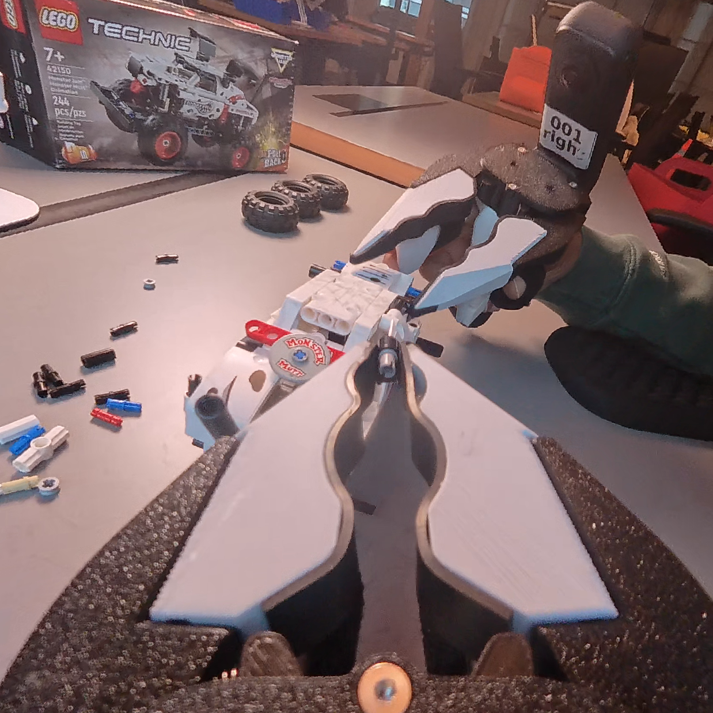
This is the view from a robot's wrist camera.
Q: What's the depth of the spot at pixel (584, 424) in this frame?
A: Roughly 32.6 centimetres.
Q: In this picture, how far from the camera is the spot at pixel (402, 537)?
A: The spot at pixel (402, 537) sits about 21.9 centimetres away.
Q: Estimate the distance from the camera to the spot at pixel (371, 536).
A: Somewhere near 21.6 centimetres.
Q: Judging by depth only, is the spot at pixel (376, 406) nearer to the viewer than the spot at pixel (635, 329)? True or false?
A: true
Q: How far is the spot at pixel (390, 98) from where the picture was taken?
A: About 129.5 centimetres.
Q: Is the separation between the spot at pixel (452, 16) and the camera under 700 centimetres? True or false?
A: true
